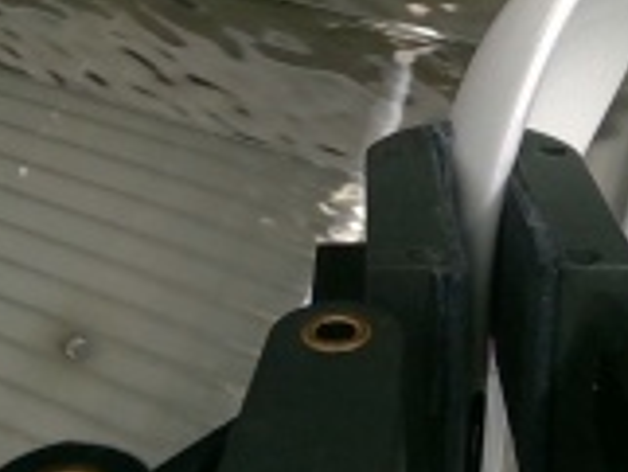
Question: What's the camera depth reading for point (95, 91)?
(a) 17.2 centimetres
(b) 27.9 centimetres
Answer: (b) 27.9 centimetres

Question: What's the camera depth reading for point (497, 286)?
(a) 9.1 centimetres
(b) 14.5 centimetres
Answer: (a) 9.1 centimetres

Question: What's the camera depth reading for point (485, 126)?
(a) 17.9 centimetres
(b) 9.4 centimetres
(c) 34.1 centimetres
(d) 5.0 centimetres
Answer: (b) 9.4 centimetres

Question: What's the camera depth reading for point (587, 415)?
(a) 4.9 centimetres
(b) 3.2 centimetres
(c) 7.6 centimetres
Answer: (c) 7.6 centimetres

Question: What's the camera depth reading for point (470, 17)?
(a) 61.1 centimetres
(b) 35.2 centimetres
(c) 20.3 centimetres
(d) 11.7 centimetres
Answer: (c) 20.3 centimetres

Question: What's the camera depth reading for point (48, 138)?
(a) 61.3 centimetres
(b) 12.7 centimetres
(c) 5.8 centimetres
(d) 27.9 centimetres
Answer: (d) 27.9 centimetres

